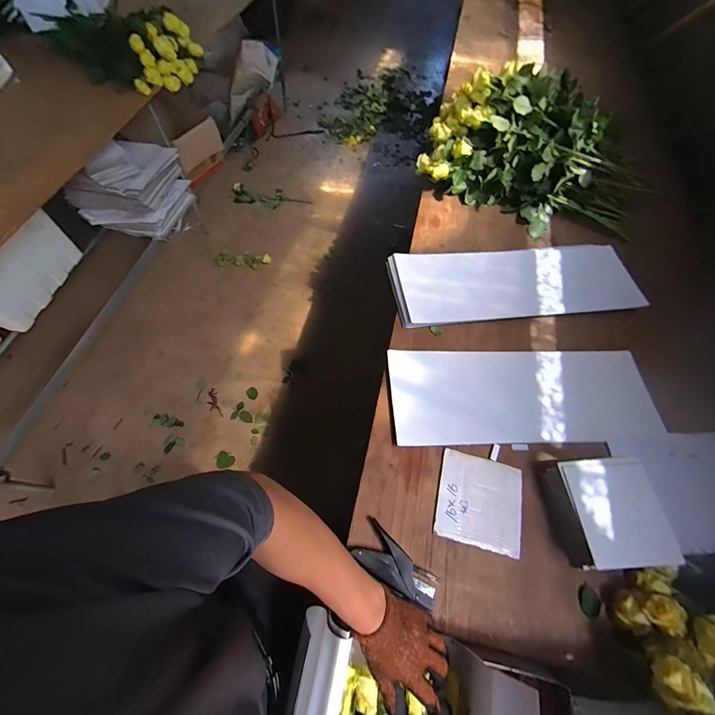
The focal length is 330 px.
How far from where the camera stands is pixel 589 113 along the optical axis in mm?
1028

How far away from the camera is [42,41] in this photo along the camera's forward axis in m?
1.445

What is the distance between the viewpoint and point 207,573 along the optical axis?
244 millimetres

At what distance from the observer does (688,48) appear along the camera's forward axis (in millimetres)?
1485

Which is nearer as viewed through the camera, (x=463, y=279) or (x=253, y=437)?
(x=463, y=279)

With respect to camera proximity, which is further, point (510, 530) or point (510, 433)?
point (510, 433)

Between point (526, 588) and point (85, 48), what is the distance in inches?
93.22

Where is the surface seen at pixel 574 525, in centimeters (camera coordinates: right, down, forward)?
(37.0, 28.7, 56.7)

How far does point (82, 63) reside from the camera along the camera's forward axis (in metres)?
1.390

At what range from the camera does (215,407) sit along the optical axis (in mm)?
1503

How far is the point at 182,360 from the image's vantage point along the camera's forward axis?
5.206 ft

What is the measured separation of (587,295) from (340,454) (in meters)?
1.081

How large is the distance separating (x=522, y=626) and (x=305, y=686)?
362 mm

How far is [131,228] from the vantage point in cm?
160.8

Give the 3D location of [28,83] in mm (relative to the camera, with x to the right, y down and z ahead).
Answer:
(-1355, -1127, 1334)

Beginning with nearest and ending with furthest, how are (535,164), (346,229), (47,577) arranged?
(47,577), (535,164), (346,229)

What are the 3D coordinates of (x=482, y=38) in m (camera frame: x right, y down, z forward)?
(0.647, -1.650, 1.691)

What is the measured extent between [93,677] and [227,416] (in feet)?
4.669

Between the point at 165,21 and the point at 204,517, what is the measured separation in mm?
1829

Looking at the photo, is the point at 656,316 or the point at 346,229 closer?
the point at 656,316

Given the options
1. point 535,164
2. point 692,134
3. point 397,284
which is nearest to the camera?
point 397,284

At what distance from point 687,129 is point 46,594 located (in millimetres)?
2257

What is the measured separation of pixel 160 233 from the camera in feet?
5.264
